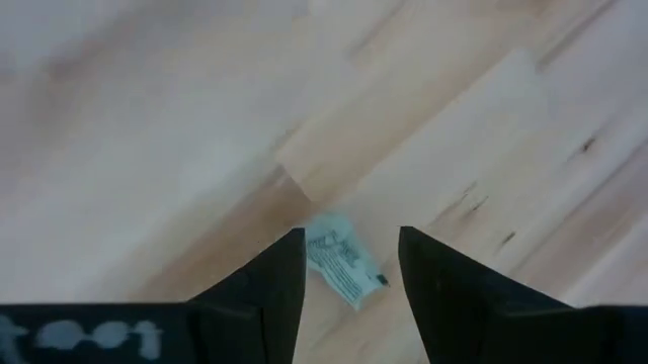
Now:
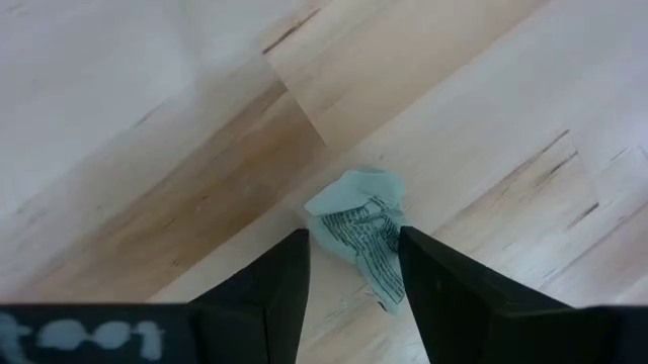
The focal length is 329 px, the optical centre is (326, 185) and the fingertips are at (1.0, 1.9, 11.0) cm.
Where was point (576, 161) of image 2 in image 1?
[489, 202]
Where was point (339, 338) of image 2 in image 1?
[331, 341]
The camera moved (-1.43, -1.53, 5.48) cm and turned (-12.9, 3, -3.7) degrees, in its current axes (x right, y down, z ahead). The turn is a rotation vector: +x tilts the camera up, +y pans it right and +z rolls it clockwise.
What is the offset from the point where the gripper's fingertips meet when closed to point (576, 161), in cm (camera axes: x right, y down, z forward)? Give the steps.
Match in image 1: (489, 202)
Lens distortion: small
Corrected for the turn = (489, 202) rotated by (12.9, -3, 3.7) degrees = (471, 138)
Shift in x = 471 - 576 = -105 px
Pixels from centre = 471 - 326 = 145 px
Depth = (focal length * move right - pixels from centre * move ahead) / shift = (329 * (-1.43) - 145 * 5.48) / (-105) = (-470.47 - 794.6) / (-105) = -1265.07 / (-105) = 12.0 cm
Right of the camera = (x - centre x) * depth / focal length = (576 - 326) * 12.0 / 329 = 9.1 cm
Down from the camera = (y - centre y) * depth / focal length = (161 - 185) * 12.0 / 329 = -0.9 cm
From the fingertips = (right, down, depth) - fingertips = (9.1, -0.9, 12.0) - (1.0, 1.9, 11.0) = (8.1, -2.8, 1.0) cm
Would closing now pinch that exact spot? no
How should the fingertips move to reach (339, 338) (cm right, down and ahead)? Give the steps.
Match in image 1: (331, 341)
Lens distortion: small
Corrected for the turn = (331, 341) rotated by (12.9, -3, 3.7) degrees = (307, 257)
Shift in y = 257 - 338 = -81 px
Pixels from centre = 257 - 185 = 72 px
Depth = (focal length * move down - pixels from centre * move ahead) / shift = (329 * (-1.53) - 72 * 5.48) / (-81) = (-503.37 - 394.56) / (-81) = -897.93 / (-81) = 11.1 cm
Right of the camera = (x - centre x) * depth / focal length = (339 - 326) * 11.1 / 329 = 0.4 cm
Down from the camera = (y - centre y) * depth / focal length = (338 - 185) * 11.1 / 329 = 5.2 cm
From the fingertips = (right, down, depth) - fingertips = (0.4, 5.2, 11.1) - (1.0, 1.9, 11.0) = (-0.6, 3.3, 0.1) cm
Would closing now pinch that exact spot? no
